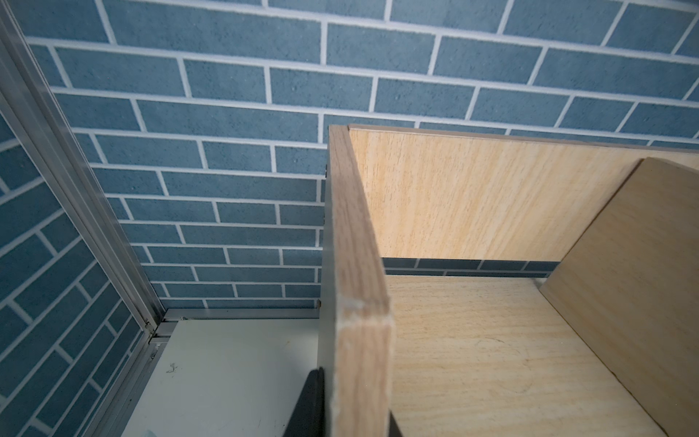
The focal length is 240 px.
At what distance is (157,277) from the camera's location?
43.7 cm

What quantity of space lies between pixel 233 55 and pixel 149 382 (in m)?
0.446

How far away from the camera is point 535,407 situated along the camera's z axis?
0.152 metres

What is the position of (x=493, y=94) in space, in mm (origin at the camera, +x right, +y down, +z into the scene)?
(184, -152, 299)

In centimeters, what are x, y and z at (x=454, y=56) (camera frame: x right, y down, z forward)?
(12.5, -17.9, 27.5)

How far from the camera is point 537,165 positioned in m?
0.159

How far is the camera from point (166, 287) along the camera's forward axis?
45.1 cm

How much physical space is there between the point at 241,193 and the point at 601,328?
39.8 cm

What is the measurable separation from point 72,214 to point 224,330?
0.870 ft

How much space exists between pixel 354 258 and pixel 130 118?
36.9 cm

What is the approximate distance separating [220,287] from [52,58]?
34.9 cm

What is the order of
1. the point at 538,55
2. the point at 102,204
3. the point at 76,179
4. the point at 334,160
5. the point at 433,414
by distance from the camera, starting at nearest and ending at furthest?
1. the point at 334,160
2. the point at 433,414
3. the point at 538,55
4. the point at 76,179
5. the point at 102,204

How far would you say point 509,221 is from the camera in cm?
18.2

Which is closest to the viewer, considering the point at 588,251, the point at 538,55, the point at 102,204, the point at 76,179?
the point at 588,251

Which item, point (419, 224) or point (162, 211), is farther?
point (162, 211)

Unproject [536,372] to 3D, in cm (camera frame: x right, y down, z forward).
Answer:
(13.3, 9.4, 16.8)

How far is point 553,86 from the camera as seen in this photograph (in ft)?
0.974

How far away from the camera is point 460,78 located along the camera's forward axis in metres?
0.288

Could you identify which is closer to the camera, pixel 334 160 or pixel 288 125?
pixel 334 160

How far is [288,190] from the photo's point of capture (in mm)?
357

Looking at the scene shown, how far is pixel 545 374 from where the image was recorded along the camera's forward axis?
16.7 cm

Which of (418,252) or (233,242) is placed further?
(233,242)

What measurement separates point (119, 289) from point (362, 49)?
491mm
